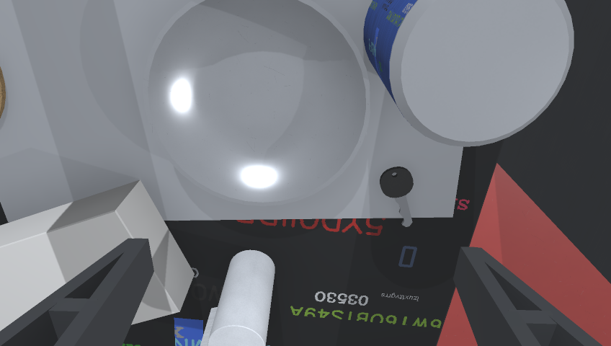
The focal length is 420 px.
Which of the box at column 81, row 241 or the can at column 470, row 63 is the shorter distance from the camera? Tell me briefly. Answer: It's the can.
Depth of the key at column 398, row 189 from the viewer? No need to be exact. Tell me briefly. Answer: Roughly 32 cm from the viewpoint.
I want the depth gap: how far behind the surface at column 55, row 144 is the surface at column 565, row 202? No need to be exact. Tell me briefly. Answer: Just about 44 cm.
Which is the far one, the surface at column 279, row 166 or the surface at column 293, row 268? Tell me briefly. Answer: My answer is the surface at column 293, row 268.
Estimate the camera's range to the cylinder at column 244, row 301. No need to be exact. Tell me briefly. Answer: I'd estimate 29 cm.
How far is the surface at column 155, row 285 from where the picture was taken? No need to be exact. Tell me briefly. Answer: Around 31 cm.
